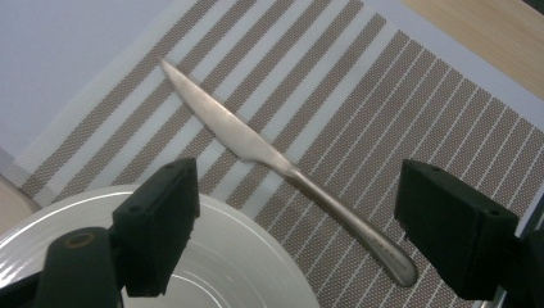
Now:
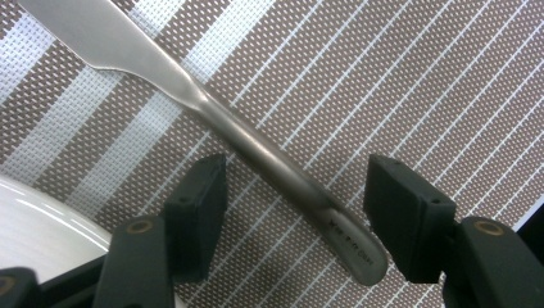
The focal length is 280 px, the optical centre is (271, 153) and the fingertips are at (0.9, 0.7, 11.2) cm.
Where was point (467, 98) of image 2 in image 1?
[460, 139]
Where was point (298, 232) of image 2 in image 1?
[354, 250]
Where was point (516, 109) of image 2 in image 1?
[495, 140]
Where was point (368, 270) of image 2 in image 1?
[404, 274]
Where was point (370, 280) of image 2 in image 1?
[407, 282]
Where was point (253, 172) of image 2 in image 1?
[324, 212]
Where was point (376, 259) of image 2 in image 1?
[409, 265]
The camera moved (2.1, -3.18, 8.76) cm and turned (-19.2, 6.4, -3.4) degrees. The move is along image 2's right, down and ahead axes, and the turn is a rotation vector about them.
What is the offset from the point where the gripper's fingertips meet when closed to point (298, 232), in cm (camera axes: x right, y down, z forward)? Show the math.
In image 1: (354, 250)
Lens distortion: small
Corrected for the turn = (354, 250) rotated by (19.2, -6.4, 3.4) degrees = (314, 155)
Disparity in y = 155 - 232 = -77 px
Pixels from centre = 155 - 153 = 2 px
Depth = (focal length × move down - pixels from centre × move ahead) / disparity = (280 × (-3.18) - 2 × 8.76) / (-77) = (-890.4 - 17.52) / (-77) = -907.92 / (-77) = 11.8 cm
Right of the camera = (x - centre x) × depth / focal length = (298 - 271) × 11.8 / 280 = 1.1 cm
Down from the camera = (y - centre y) × depth / focal length = (232 - 153) × 11.8 / 280 = 3.3 cm
Offset = (right, down, depth) - fingertips = (1.1, 3.3, 11.8) - (0.9, 0.7, 11.2) = (0.2, 2.6, 0.6) cm
Between the fingers? no
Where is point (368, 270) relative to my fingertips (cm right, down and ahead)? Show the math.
In image 1: (404, 274)
Lens distortion: small
Corrected for the turn = (404, 274) rotated by (19.2, -6.4, 3.4) degrees = (355, 176)
Disparity in y = 176 - 270 = -94 px
Pixels from centre = 176 - 153 = 23 px
Depth = (focal length × move down - pixels from centre × move ahead) / disparity = (280 × (-3.18) - 23 × 8.76) / (-94) = (-890.4 - 201.48) / (-94) = -1091.88 / (-94) = 11.6 cm
Right of the camera = (x - centre x) × depth / focal length = (368 - 271) × 11.6 / 280 = 4.0 cm
Down from the camera = (y - centre y) × depth / focal length = (270 - 153) × 11.6 / 280 = 4.8 cm
Offset = (right, down, depth) - fingertips = (4.0, 4.8, 11.6) - (0.9, 0.7, 11.2) = (3.1, 4.1, 0.4) cm
Between the fingers? no
